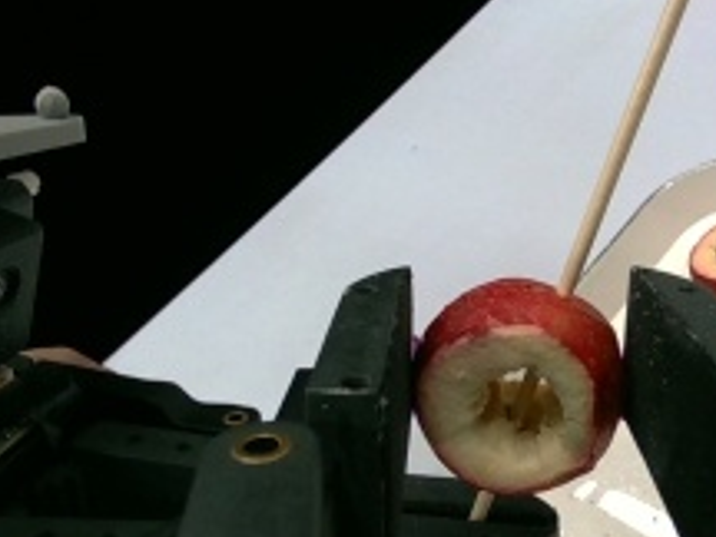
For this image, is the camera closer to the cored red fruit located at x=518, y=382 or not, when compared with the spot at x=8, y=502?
yes

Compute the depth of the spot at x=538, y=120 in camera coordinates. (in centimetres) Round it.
39 cm

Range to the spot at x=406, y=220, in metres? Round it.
0.40 m

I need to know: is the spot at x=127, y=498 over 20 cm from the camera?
no

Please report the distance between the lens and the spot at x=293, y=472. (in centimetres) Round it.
6 cm

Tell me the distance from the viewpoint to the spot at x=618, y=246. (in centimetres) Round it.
25 cm

